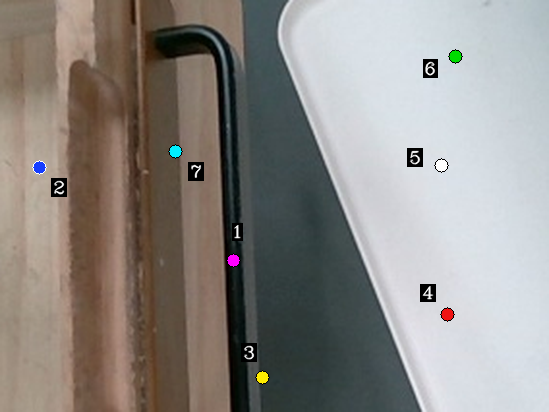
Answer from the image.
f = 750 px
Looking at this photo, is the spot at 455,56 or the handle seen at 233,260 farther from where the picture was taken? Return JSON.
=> {"value": "spot at 455,56"}
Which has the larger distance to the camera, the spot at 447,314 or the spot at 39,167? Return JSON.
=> {"value": "spot at 447,314"}
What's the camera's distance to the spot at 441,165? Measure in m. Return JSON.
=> {"value_m": 0.499}
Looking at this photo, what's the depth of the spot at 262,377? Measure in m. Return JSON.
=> {"value_m": 0.519}
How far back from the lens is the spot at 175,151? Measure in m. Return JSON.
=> {"value_m": 0.283}
